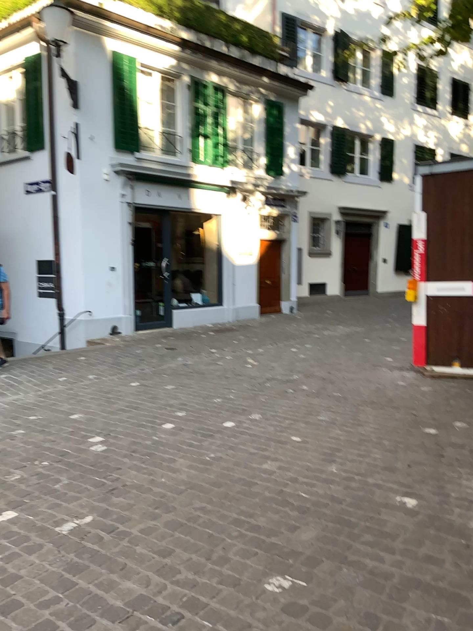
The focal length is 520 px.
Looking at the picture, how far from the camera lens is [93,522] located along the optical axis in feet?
8.85

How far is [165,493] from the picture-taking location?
3057mm

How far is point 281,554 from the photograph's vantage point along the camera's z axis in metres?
2.37

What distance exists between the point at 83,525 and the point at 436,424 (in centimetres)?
286

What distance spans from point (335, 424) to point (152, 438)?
1.47 metres

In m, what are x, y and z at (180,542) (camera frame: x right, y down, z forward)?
(-0.26, 1.11, 2.49)

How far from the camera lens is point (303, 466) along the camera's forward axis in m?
3.42

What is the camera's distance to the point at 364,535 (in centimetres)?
252

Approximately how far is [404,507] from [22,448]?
8.99 ft

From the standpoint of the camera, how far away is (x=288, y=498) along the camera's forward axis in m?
2.95

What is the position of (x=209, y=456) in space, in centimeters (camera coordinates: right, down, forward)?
(-18, 102, 365)

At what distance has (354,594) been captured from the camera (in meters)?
2.09

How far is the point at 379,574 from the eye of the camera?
2.21 meters

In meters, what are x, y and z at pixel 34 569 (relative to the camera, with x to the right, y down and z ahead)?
(-0.88, 1.14, 2.29)

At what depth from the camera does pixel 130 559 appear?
2348 mm
